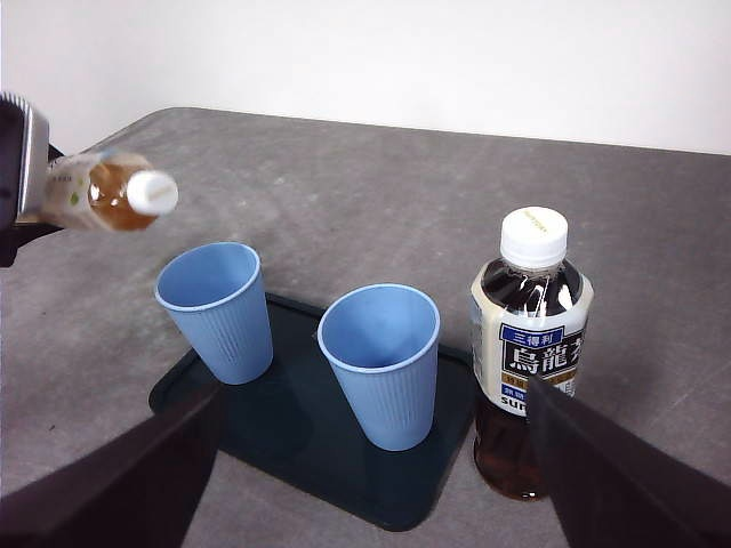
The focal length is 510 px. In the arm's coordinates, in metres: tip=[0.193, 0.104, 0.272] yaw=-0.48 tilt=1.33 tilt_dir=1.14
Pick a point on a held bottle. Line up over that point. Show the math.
Held bottle: pixel (97, 192)
Where the gripper would land: below the picture
Gap right in the picture ~ -0.153 m
Gap up in the picture ~ 0.165 m
Picture right, in the arm's axes = (cos(yaw), sin(yaw)) = (cos(-0.48), sin(-0.48)) = (0.887, -0.462)
Picture up, in the arm's axes = (-sin(yaw), cos(yaw)) = (0.462, 0.887)
Move = gap right * picture right + gap up * picture up = -0.153 * (0.887, -0.462) + 0.165 * (0.462, 0.887) = (-0.059, 0.217) m
Goal = tip + move = (0.193, 0.104) + (-0.059, 0.217) = (0.134, 0.321) m
Length of the move = sqrt((-0.059)**2 + 0.217**2) = 0.225 m
Already lined up (within 0.02 m)? 0.225 >= 0.02, so no
